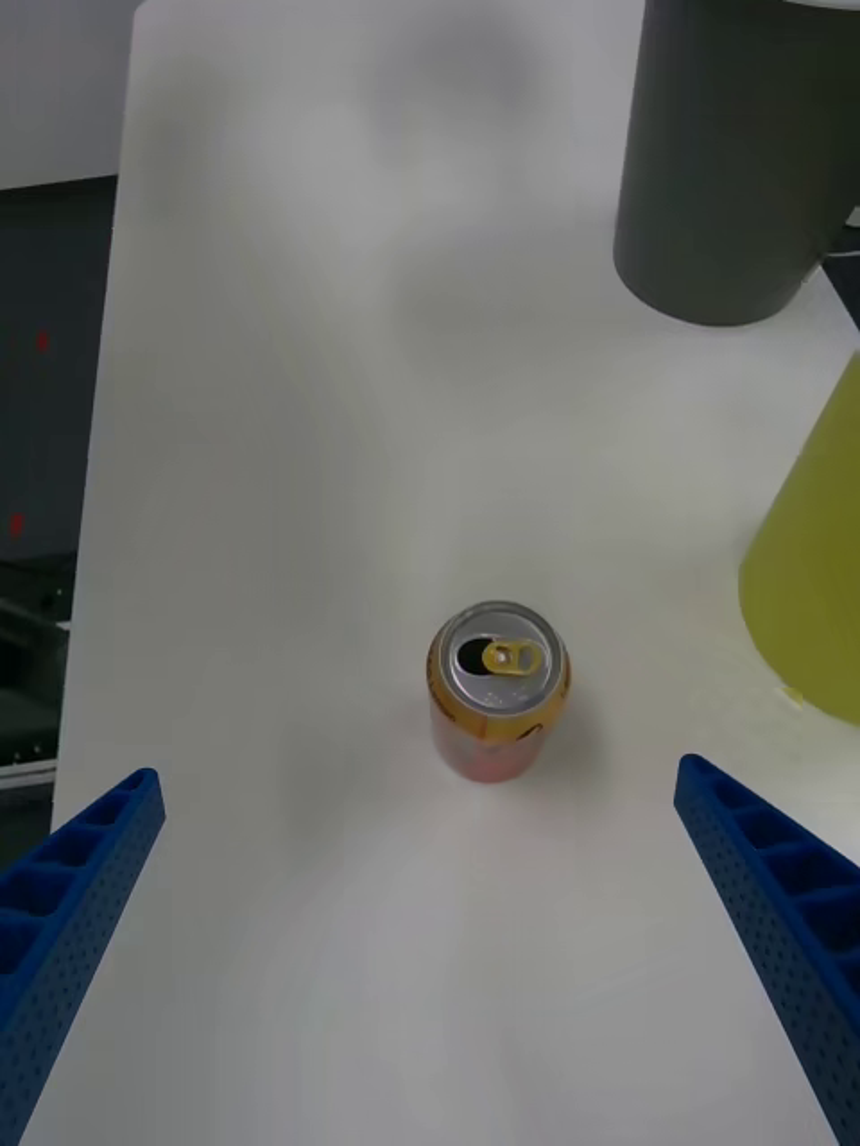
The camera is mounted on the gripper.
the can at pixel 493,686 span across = 60 millimeters
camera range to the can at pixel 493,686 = 305 millimeters
